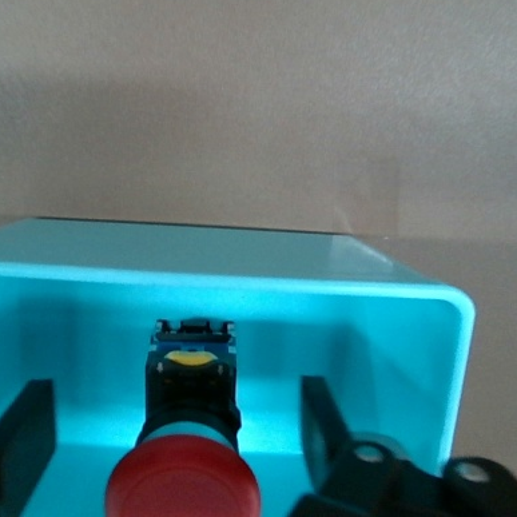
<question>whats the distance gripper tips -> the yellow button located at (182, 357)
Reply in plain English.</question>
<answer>The separation between the fingertips and the yellow button located at (182, 357) measures 1.9 centimeters.</answer>
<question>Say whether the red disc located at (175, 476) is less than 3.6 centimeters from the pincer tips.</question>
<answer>no</answer>
